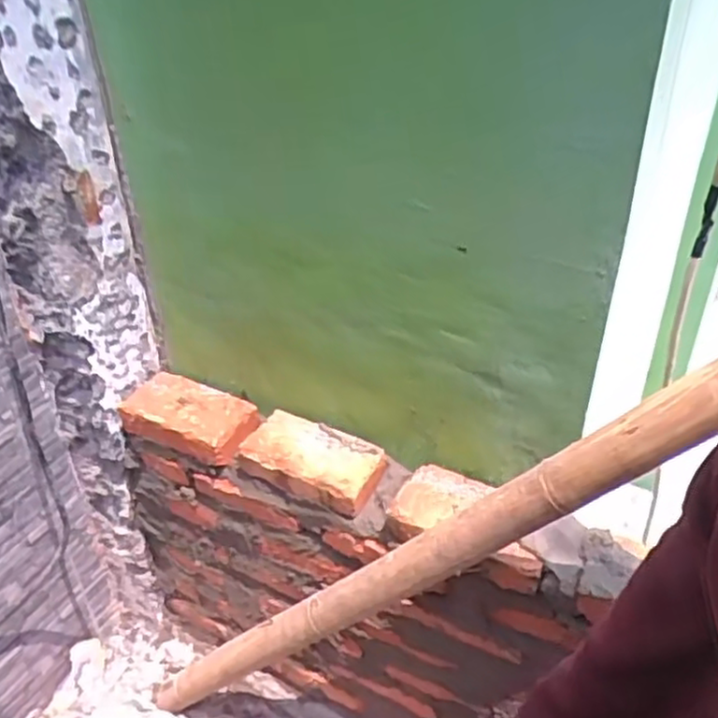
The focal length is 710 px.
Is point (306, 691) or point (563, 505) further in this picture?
point (306, 691)

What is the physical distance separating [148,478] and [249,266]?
0.414 m

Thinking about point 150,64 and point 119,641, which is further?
point 119,641

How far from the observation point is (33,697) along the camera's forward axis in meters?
1.230

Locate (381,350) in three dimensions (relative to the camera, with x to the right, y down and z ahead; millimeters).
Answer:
(29, -11, 887)

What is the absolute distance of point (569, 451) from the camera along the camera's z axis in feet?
2.173

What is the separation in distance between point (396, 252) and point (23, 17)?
1.581ft

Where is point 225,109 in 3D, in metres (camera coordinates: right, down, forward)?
(-0.142, -0.265, 0.757)

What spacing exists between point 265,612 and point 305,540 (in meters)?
0.233

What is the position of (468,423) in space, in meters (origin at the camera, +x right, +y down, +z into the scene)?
(0.136, 0.081, 0.883)

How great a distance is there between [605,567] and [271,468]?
43.7 centimetres

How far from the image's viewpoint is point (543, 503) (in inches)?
26.80

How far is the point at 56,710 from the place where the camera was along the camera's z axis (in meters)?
1.245

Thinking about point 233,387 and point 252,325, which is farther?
point 233,387

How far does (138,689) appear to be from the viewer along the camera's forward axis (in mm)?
1285

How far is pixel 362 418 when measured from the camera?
985 millimetres

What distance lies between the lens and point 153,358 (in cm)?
112.6

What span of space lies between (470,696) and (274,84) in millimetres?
836

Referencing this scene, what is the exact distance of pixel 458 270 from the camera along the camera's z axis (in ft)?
2.629

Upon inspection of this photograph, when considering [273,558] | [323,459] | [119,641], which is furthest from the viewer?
[119,641]

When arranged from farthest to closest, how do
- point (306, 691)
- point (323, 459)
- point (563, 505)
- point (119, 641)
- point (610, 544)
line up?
1. point (119, 641)
2. point (306, 691)
3. point (323, 459)
4. point (610, 544)
5. point (563, 505)

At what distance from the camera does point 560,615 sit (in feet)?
2.722

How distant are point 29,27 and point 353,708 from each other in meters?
1.087
